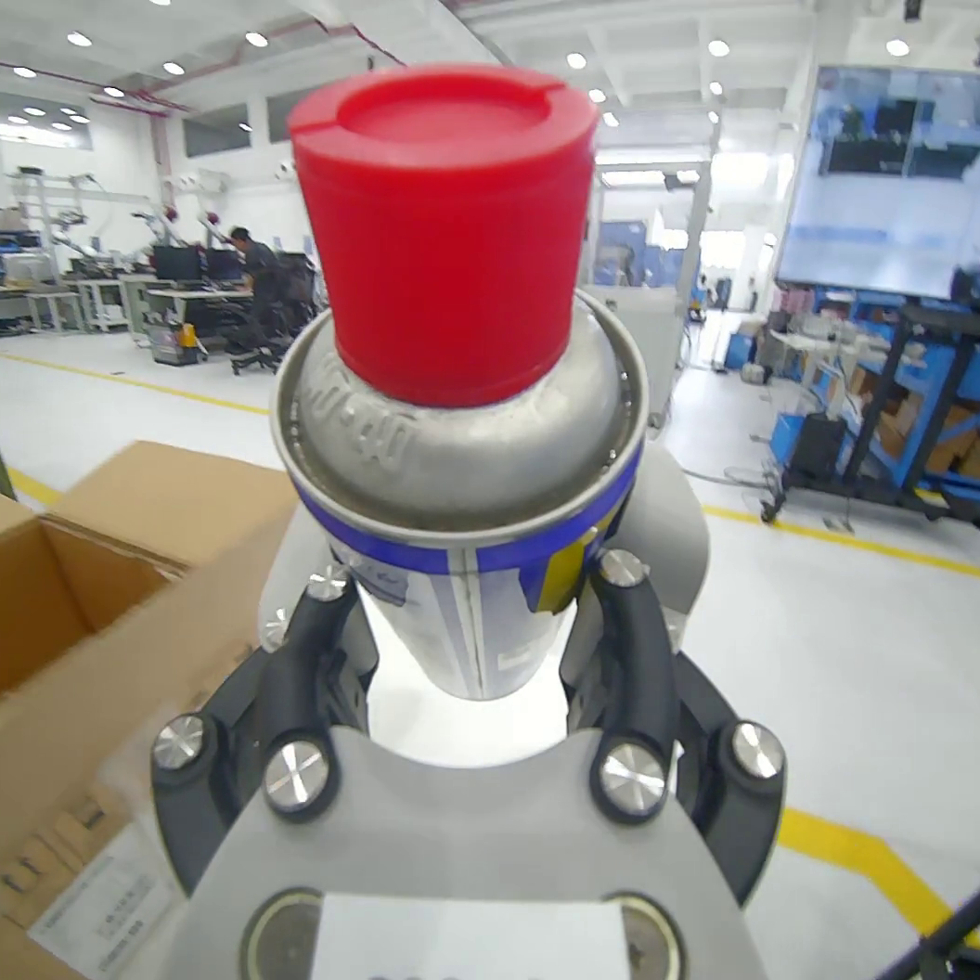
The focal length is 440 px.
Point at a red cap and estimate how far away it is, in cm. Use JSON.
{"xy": [446, 182], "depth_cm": 4.0}
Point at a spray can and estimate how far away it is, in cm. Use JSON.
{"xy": [458, 427], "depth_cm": 5.8}
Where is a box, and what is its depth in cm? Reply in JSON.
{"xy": [38, 872], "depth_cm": 18.5}
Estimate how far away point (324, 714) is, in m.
0.07
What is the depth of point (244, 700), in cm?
7.4
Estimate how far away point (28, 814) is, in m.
0.18
